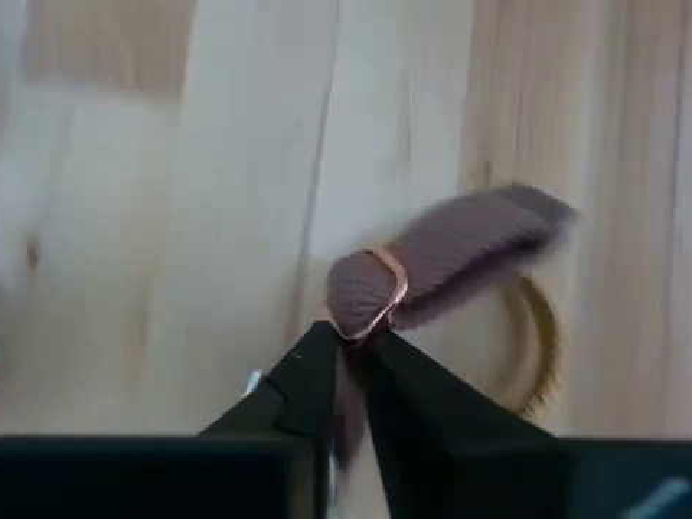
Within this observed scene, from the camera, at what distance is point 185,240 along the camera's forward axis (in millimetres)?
134

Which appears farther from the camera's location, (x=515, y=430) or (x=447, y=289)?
(x=447, y=289)

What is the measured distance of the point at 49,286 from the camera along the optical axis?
12.5 centimetres

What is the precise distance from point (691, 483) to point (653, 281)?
14.8 centimetres

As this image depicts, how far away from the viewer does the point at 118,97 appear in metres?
0.132

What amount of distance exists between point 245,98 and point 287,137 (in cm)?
1.7

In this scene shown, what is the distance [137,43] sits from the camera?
134 millimetres

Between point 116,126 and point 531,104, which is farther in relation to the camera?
point 531,104

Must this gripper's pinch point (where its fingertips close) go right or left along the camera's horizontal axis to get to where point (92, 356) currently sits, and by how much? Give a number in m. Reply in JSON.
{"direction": "left", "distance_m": 0.072}

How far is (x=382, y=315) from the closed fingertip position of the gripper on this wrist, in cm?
1.0

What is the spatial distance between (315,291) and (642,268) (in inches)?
4.35

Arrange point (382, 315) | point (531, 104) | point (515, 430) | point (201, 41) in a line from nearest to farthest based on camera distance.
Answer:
1. point (515, 430)
2. point (382, 315)
3. point (201, 41)
4. point (531, 104)

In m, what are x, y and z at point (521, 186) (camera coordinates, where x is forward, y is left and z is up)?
(0.157, -0.056, 0.024)

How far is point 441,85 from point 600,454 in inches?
5.37

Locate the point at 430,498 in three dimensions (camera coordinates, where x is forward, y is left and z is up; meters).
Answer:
(0.066, -0.012, -0.033)

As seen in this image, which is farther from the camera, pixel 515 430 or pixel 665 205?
pixel 665 205

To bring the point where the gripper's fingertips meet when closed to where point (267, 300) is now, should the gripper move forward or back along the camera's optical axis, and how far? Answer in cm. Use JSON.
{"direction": "forward", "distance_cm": 2.8}

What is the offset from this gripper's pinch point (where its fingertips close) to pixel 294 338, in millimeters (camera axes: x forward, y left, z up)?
(29, 16, -5)

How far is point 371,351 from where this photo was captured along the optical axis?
94mm

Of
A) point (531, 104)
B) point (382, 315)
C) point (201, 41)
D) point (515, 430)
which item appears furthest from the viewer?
point (531, 104)

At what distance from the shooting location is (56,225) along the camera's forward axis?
126mm

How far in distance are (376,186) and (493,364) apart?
0.218ft

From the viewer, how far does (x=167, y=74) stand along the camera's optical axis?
13.5 centimetres

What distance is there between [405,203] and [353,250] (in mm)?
22

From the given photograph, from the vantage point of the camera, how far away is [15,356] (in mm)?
122

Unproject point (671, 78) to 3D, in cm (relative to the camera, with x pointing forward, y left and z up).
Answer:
(17.1, -11.1, 6.2)

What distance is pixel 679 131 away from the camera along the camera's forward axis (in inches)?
6.73
